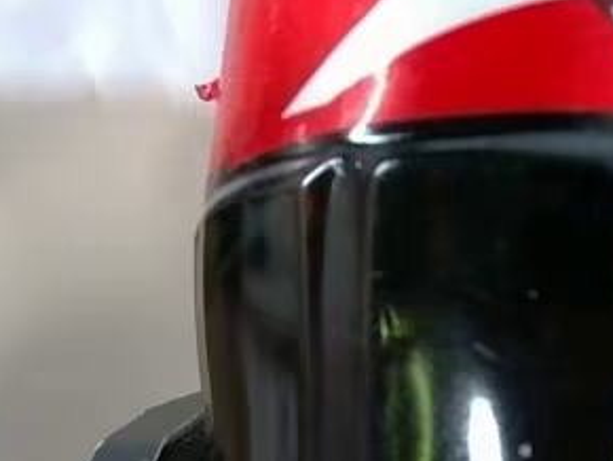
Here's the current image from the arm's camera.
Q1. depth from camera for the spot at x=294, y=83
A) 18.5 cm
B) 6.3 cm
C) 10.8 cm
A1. B)

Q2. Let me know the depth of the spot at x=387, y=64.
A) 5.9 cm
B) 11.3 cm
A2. A)

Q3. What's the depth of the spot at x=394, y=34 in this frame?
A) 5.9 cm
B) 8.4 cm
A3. A)

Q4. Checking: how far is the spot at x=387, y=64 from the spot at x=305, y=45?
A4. 0.7 cm

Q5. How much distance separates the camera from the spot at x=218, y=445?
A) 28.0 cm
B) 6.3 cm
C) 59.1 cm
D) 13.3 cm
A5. B)

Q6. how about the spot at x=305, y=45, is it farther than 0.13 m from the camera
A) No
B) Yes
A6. A)

